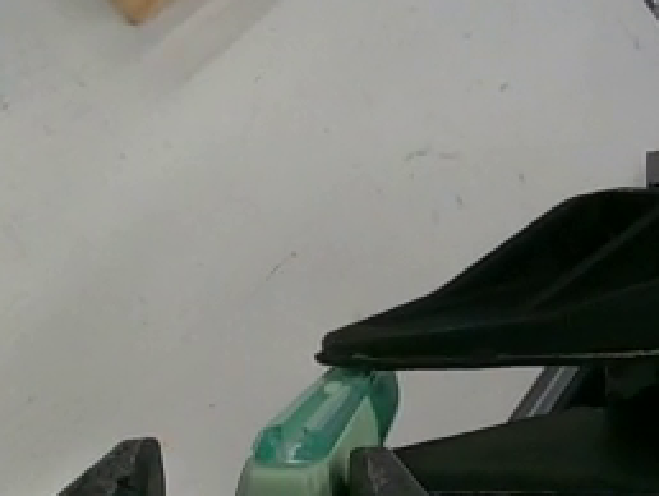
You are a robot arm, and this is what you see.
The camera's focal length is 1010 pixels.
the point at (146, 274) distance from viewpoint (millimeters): 470
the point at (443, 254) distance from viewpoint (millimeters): 564
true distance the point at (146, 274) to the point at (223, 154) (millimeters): 76
